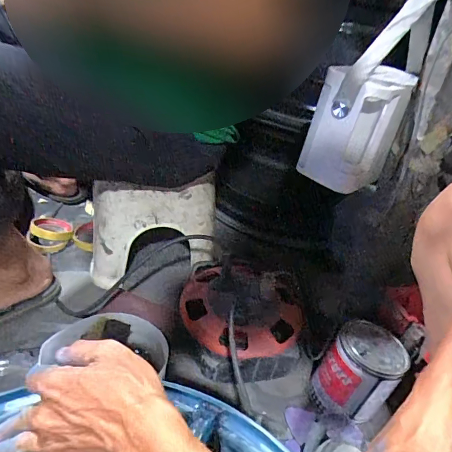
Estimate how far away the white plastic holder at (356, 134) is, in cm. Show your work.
Endpoints: (380, 65), (334, 191)
Actual size ~ 20.6 cm
Apparent size = sqrt((380 - 334)**2 + (191 - 65)**2) = 134 px
Focal length ~ 410 px
Distance = focal length * actual size / apparent size = 410 * 20.6 / 134 = 63.0 cm
